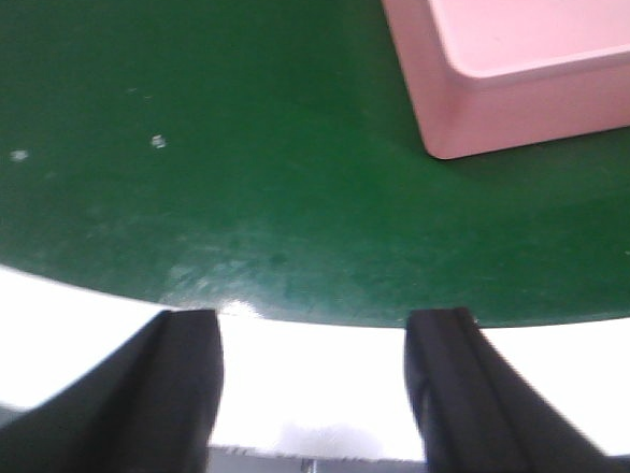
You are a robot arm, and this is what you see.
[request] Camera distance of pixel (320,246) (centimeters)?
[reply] About 30.9 cm
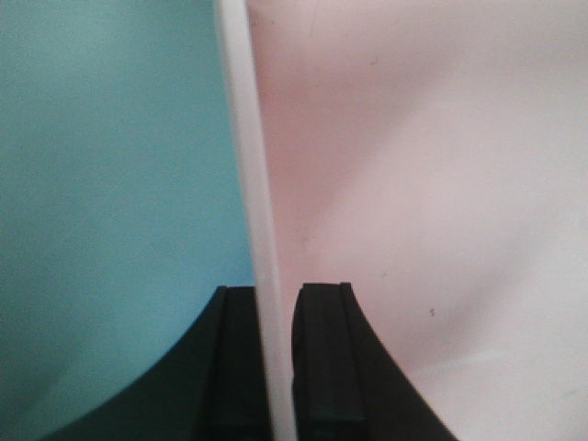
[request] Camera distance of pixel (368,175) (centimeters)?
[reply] About 17.2 cm
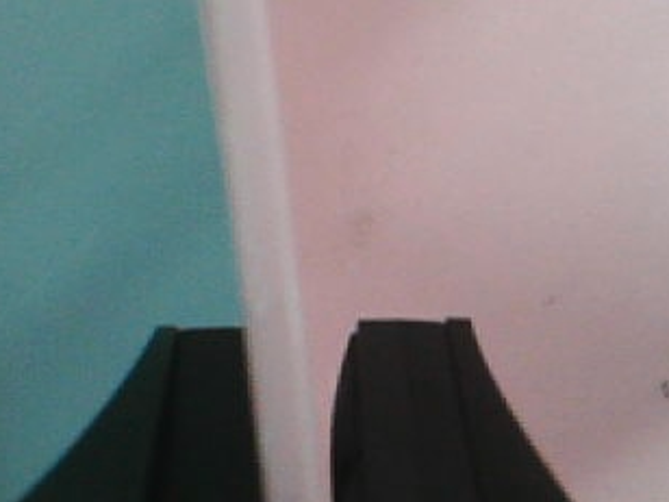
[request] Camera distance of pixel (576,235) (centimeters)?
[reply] About 20.9 cm
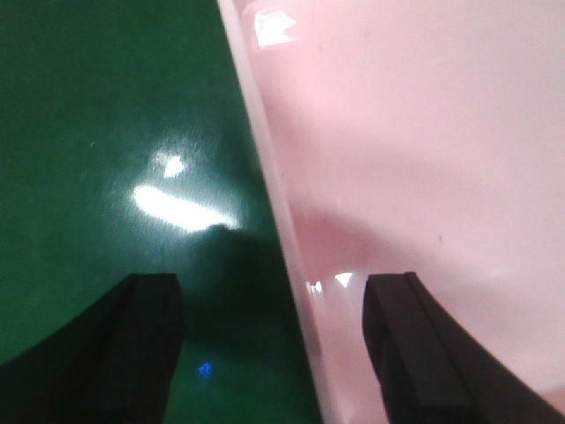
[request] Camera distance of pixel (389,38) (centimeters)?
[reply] About 22.8 cm
